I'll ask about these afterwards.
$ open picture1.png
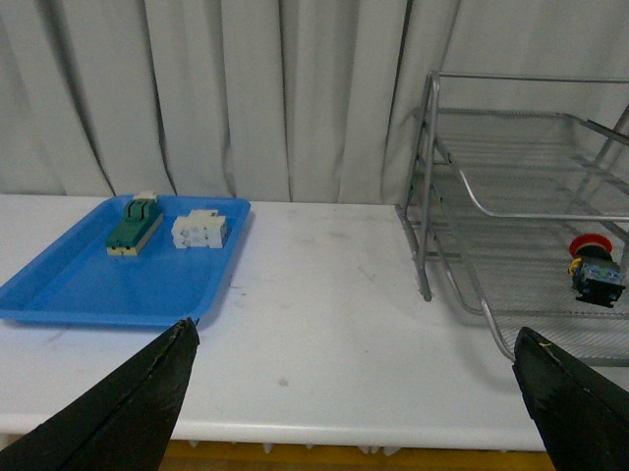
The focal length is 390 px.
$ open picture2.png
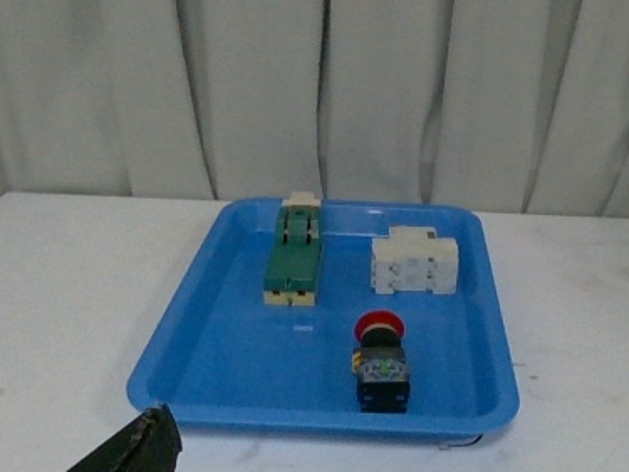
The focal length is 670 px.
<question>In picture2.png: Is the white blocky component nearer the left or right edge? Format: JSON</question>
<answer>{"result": "right"}</answer>
